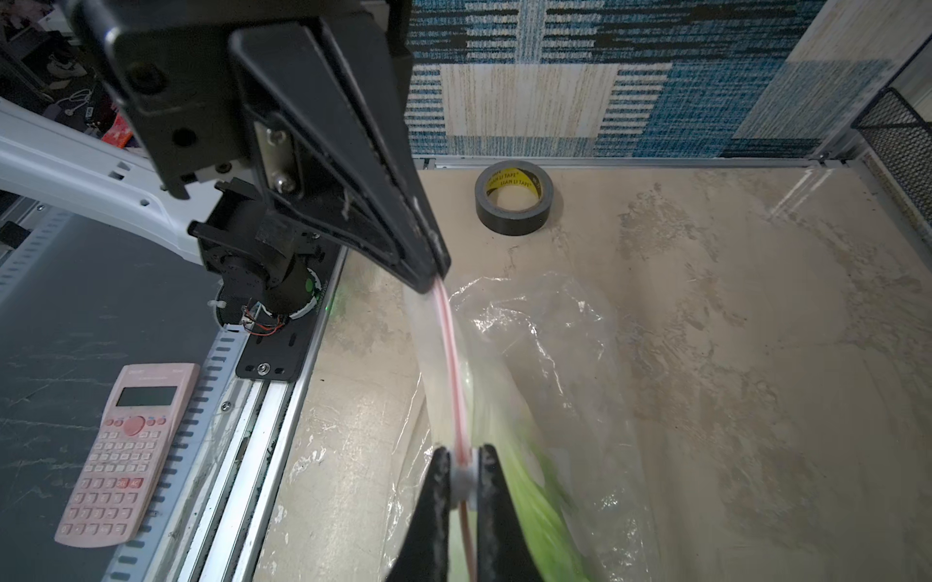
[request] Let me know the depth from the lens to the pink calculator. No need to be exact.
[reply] 12 inches.
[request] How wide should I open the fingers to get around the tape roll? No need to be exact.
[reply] 4 inches.
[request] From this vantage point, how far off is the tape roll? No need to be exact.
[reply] 19 inches.
